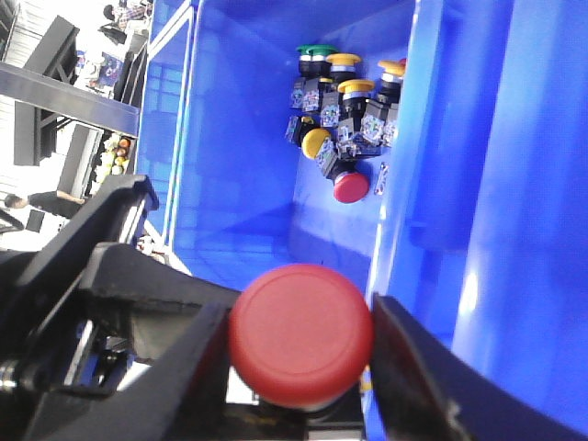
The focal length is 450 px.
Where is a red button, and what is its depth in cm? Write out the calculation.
Position in the image: (300, 330)
Edges: (229, 336), (373, 336)
Span in pixels = 373 - 229 = 144 px
Real span ≈ 3.4 cm
Distance from the camera = focal length * real span / span in pixels = 450 * 3.4 / 144 = 10.6 cm
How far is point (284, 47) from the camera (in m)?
0.580
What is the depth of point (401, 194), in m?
0.188
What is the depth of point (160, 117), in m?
0.966
